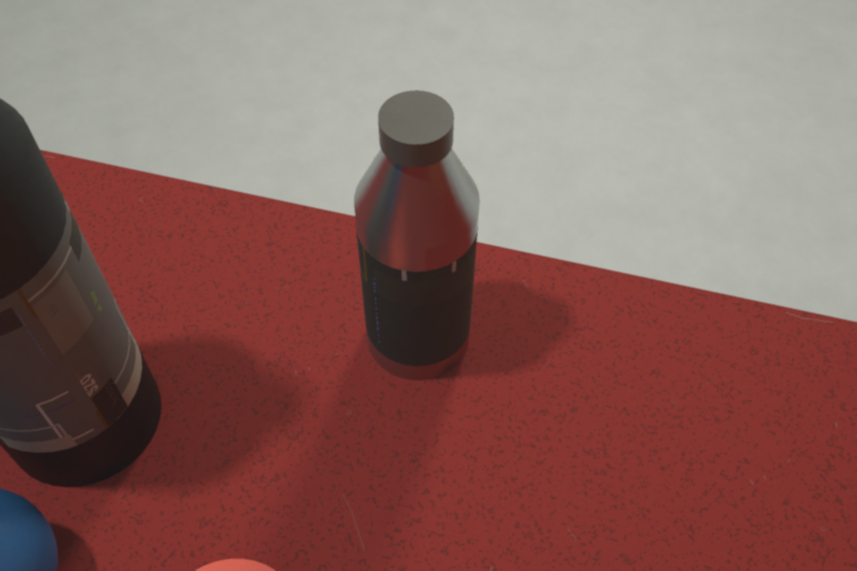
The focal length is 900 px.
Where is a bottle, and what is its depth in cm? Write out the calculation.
Pixel: (417, 240)
Opposite edges: (357, 235), (477, 235)
Size in pixels = 477 − 357 = 120 px
True size ≈ 5.2 cm
Distance = focal length × true size / size in pixels = 900 × 5.2 / 120 = 39.0 cm
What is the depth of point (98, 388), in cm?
38.8
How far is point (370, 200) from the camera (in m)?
0.377
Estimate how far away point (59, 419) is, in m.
0.383
